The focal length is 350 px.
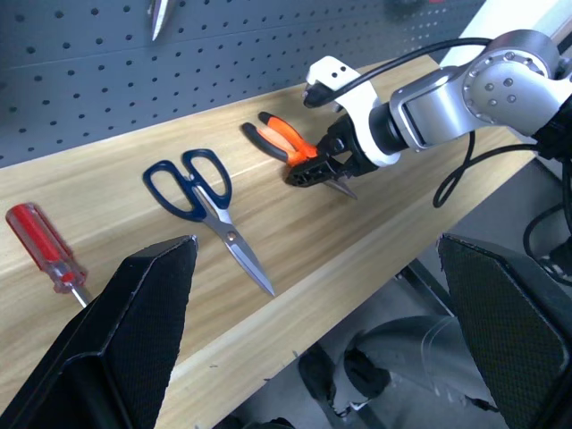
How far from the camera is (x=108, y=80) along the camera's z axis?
31.9 cm

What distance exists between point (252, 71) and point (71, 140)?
0.217 metres

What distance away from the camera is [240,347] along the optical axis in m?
0.306

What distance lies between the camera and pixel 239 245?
347 millimetres

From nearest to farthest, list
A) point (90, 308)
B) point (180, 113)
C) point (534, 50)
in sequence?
point (90, 308) < point (534, 50) < point (180, 113)

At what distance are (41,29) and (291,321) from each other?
0.310 m

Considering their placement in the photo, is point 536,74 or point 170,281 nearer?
point 170,281

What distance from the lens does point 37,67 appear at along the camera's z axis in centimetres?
27.1

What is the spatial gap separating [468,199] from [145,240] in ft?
1.402

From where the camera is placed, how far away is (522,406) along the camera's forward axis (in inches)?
2.65

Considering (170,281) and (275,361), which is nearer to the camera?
(170,281)

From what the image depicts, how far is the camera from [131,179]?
0.355m

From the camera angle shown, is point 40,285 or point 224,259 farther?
point 224,259

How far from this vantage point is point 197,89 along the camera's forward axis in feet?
1.301

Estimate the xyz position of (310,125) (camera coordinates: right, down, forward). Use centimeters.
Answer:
(3.5, -12.3, 47.2)

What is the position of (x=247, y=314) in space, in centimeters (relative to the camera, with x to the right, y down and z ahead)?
(-3.4, 9.0, 32.2)

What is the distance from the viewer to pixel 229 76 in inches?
16.18

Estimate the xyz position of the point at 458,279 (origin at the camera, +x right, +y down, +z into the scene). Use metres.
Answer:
(0.046, 0.017, 0.092)

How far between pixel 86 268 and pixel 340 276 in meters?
0.240

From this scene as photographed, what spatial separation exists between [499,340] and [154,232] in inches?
12.23

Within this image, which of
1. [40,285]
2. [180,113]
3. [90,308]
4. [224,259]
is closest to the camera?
[90,308]

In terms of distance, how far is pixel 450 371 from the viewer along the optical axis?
415 millimetres

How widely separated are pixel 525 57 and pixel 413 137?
9.6cm
